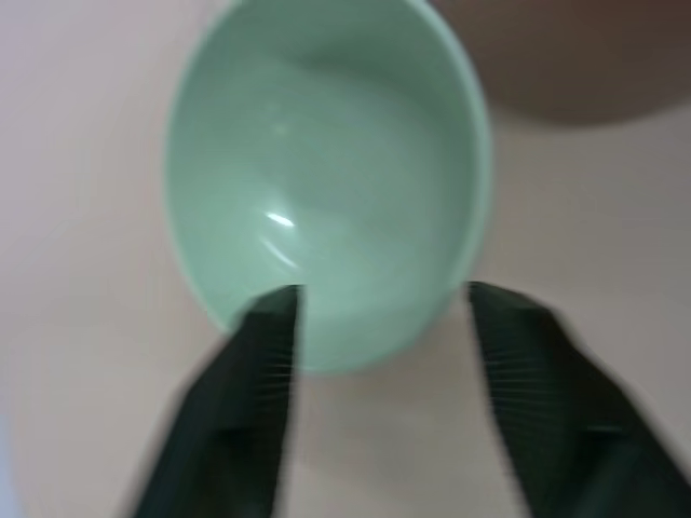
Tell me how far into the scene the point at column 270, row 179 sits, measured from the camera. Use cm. 16.7
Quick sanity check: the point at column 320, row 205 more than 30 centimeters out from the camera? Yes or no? No.
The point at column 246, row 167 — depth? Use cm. 16.6
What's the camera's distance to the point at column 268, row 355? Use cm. 7.4
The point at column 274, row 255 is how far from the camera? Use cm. 16.8
